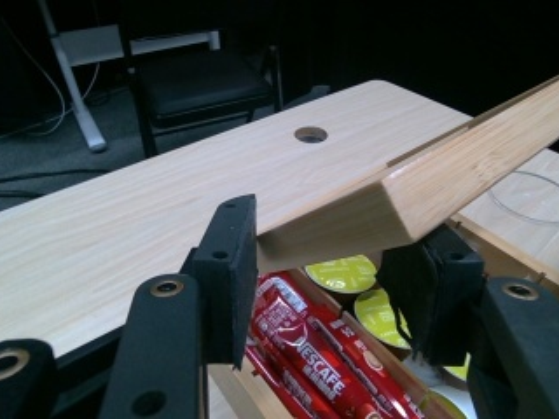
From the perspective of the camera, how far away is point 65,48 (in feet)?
5.98

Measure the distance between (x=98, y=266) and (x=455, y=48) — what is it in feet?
3.91

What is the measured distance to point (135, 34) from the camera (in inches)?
39.72

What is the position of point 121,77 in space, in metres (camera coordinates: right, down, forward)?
(-0.900, -0.752, 2.178)

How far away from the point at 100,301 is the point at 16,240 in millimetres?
139

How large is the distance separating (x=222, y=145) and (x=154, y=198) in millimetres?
138

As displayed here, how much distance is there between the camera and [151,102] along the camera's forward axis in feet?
3.71

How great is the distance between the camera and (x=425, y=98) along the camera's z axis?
26.14 inches

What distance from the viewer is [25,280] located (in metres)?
0.36

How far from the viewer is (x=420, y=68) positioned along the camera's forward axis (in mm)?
1288

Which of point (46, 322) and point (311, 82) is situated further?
point (311, 82)

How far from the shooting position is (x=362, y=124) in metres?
0.59

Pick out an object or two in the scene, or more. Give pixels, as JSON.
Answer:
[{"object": "lid", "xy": [479, 164]}]

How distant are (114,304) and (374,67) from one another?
140.9 cm

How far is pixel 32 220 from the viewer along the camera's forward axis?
42.4cm

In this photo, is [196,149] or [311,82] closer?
[196,149]

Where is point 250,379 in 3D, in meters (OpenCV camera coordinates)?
(-0.016, 0.096, 0.214)

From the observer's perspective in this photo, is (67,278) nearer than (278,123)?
Yes
